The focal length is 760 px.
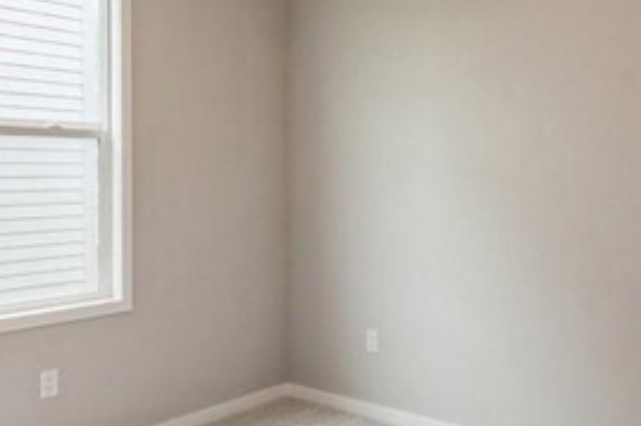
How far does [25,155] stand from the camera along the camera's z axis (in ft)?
10.9

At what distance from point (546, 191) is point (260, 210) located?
1.64 m

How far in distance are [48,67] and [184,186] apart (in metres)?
0.83

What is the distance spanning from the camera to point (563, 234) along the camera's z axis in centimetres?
312

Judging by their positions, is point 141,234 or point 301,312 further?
point 301,312

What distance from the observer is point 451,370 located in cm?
360

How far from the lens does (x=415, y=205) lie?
3.70m

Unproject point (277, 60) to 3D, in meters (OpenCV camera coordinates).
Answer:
(-0.23, -0.85, 4.21)

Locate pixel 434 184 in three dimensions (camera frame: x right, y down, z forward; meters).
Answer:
(0.55, -0.14, 3.61)

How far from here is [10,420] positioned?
10.7 ft

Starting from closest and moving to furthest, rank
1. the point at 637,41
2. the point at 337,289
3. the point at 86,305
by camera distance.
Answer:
1. the point at 637,41
2. the point at 86,305
3. the point at 337,289

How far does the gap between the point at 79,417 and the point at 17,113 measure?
132 centimetres

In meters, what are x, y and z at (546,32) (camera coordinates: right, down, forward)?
(0.97, -0.77, 3.12)

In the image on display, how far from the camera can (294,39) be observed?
4.22 m

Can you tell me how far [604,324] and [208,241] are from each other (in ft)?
6.42

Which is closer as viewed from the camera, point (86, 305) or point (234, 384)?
point (86, 305)

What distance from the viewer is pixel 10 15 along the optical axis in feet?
10.6

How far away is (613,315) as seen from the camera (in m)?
2.98

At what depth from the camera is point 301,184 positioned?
4.26m

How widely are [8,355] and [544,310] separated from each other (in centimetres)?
219

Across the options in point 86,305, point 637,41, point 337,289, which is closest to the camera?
point 637,41

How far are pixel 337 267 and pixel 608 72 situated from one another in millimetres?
1789
